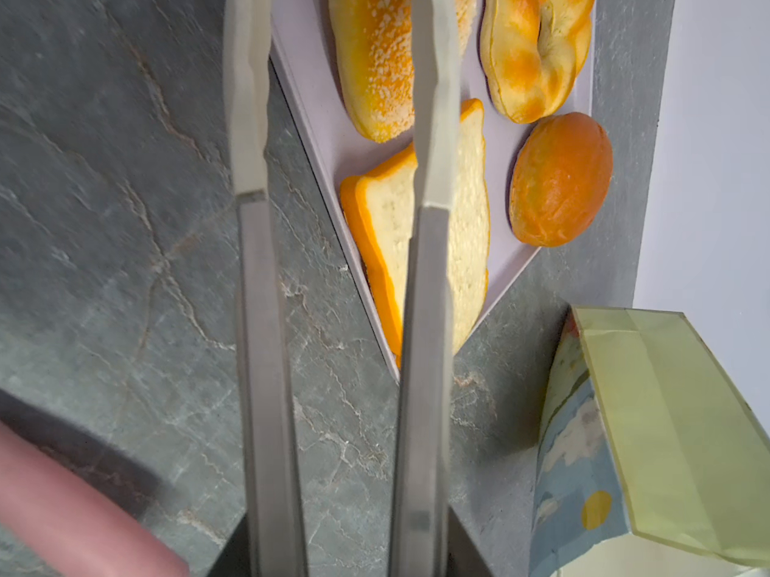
The lilac plastic tray at x=341, y=155 is the target. Which way does the bag at x=682, y=540 have to move in the image to reach it, right or left?
Answer:
Left
To drag the bag at x=682, y=540 across to the lilac plastic tray at x=341, y=155, does it go up or down in the image?
Answer:
Up
Along the gripper's pointing axis, does a displacement of 3 in leave the fingertips short of the plane level with the bag at x=682, y=540?
Answer:
Yes
